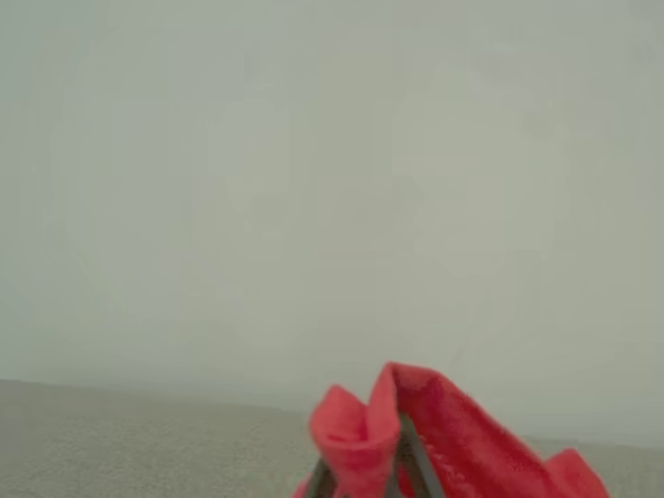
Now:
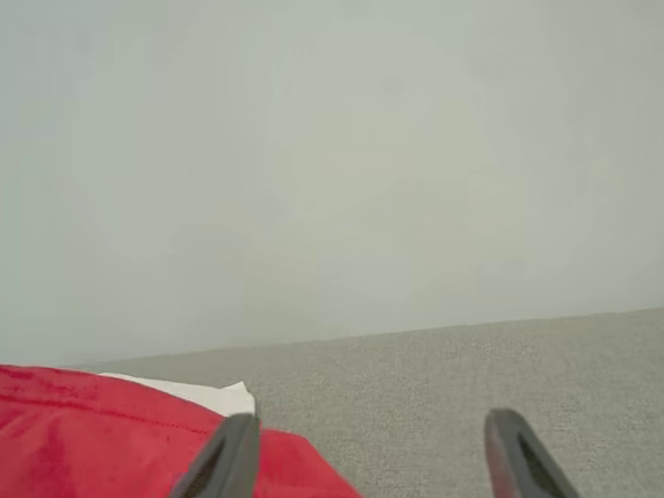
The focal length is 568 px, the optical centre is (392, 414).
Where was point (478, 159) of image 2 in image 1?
[660, 243]
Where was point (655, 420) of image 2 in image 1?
out of view
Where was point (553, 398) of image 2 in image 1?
out of view
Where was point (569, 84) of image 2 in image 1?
out of view
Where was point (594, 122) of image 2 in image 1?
out of view
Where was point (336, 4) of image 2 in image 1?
[529, 52]
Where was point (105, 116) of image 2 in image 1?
[254, 140]
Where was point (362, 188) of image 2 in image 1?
[517, 255]
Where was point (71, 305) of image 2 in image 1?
[186, 323]
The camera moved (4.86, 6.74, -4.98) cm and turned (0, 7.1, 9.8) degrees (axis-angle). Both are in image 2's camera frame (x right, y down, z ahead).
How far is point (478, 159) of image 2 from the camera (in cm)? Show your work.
Same point in image 1: (660, 243)
Lens distortion: small
Corrected for the turn = (660, 243) rotated by (0, -7.1, -9.8) degrees = (548, 215)
Shift in x = 548 − 478 = 70 px
Pixels from centre = 548 − 392 = 156 px
Depth = (focal length × move right − pixels from centre × move ahead) / shift = (568 × 4.86 − 156 × (-4.98)) / 70 = (2760.48 − (-776.88)) / 70 = 3537.36 / 70 = 50.5 cm
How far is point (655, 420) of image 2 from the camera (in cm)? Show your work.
Same point in image 1: out of view, so can't triangulate
Depth by eye ≈ 27.9 cm
